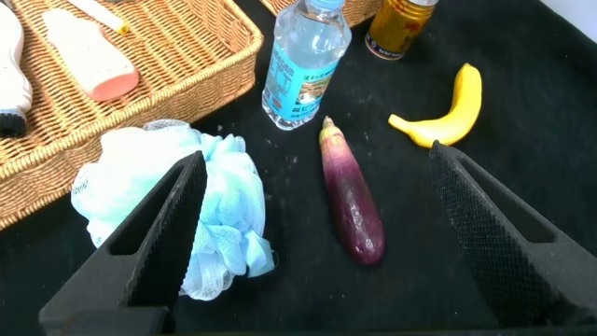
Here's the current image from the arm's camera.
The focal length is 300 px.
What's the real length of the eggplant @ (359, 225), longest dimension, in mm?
166 mm
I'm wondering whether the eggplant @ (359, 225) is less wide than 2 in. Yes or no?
yes
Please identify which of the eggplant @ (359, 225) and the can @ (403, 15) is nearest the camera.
the eggplant
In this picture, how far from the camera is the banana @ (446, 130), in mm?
371 mm
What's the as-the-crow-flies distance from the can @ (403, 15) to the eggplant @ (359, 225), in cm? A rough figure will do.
28 cm
